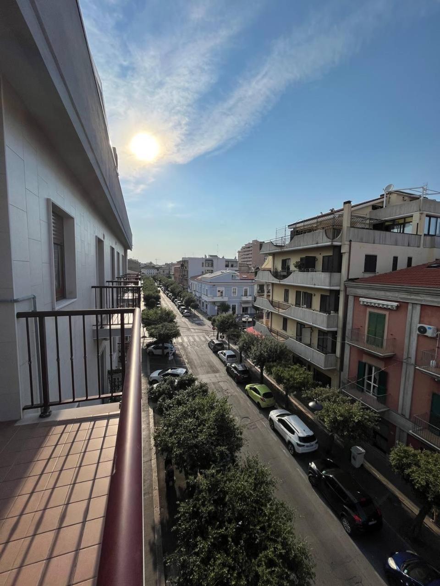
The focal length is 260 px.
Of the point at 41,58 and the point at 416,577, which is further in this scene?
the point at 416,577

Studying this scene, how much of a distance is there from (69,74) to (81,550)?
4.09m

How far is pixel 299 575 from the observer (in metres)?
4.70

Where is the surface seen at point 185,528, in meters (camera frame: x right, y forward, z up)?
(-0.68, 5.16, -4.66)

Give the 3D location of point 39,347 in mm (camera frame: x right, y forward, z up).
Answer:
(-2132, 3080, -640)

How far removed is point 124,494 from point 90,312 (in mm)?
2574

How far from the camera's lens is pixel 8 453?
2.33m

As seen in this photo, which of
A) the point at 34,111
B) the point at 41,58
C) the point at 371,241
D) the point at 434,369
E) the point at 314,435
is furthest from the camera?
the point at 371,241

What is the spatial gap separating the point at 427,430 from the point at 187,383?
9.03m

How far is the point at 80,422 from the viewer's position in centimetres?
286

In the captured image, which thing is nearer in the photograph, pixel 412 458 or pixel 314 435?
pixel 412 458

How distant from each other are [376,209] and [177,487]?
17708mm

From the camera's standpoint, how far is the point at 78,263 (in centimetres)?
503

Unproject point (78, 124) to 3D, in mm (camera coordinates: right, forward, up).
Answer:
(-1752, 3227, 2086)

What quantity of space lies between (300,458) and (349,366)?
497cm

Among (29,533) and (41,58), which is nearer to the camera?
(29,533)

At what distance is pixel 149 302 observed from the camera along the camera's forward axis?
115 ft

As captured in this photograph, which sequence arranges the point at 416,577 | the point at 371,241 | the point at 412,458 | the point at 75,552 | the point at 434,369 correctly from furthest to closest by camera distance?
the point at 371,241, the point at 434,369, the point at 412,458, the point at 416,577, the point at 75,552

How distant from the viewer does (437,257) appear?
1416cm

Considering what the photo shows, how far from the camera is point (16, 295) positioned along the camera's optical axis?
2.64 m

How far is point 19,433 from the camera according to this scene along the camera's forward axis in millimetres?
2578

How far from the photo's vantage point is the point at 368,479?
959cm

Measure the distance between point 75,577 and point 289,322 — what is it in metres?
17.0
